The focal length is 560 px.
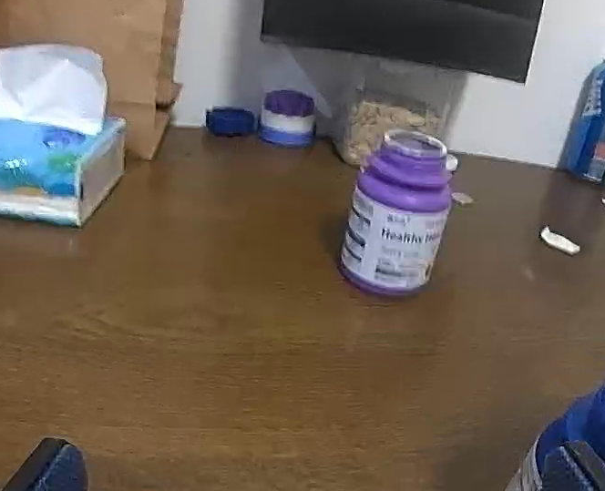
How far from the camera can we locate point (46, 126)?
0.387m

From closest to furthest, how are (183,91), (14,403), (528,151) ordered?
1. (14,403)
2. (183,91)
3. (528,151)

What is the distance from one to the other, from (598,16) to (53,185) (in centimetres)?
65.4

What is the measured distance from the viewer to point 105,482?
8.33 inches

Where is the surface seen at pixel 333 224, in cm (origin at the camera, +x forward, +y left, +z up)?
(44.7, -2.4, 1.7)

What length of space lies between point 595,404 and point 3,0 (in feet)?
1.893

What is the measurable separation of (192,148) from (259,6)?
0.553ft

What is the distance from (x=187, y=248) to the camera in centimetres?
38.2

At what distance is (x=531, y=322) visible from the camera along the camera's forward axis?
36.7 cm

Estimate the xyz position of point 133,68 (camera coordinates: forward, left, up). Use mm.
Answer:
(479, 153, 162)

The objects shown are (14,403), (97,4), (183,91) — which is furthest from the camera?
(183,91)

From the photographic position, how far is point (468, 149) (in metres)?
0.688

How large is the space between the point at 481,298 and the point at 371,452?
17.6 centimetres

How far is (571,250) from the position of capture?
47.7 centimetres

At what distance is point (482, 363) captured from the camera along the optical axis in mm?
319

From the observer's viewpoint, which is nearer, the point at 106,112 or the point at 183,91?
the point at 106,112

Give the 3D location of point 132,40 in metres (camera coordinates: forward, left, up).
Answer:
(0.471, 0.154, 0.188)

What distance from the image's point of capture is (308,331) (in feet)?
1.061

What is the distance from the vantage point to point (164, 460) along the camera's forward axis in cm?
22.8

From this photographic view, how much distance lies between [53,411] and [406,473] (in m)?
0.169

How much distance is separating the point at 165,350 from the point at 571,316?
0.288 m

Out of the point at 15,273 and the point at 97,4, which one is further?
the point at 97,4

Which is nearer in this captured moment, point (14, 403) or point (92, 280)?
point (14, 403)
